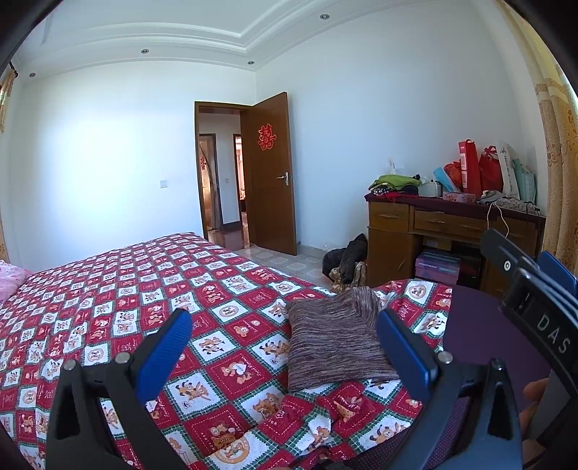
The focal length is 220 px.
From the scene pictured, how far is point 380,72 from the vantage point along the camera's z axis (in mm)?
1338

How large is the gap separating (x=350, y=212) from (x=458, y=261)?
1.17m

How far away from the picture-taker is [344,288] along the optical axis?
157.2 centimetres

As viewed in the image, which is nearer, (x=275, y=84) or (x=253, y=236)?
(x=275, y=84)

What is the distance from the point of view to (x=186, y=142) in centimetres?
227.2

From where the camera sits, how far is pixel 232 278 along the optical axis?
0.74m

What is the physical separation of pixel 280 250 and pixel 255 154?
1.33 metres

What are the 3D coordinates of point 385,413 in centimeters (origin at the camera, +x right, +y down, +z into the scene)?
(14.3, 23.2, 21.9)

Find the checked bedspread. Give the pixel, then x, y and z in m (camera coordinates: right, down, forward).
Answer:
(145, 289), at (-0.488, 0.149, 0.668)

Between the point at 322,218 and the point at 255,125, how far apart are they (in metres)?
1.56

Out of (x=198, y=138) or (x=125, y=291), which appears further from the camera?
(x=198, y=138)

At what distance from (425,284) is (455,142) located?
1.38 meters

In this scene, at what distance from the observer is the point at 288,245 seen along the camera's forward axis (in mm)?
2727

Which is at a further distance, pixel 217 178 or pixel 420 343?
pixel 217 178

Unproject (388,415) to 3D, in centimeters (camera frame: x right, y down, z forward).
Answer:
(14.6, 23.3, 21.3)

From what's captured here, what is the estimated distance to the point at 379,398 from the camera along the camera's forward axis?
0.25 m

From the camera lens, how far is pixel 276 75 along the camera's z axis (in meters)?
2.25

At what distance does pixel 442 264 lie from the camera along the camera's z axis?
3.551 feet
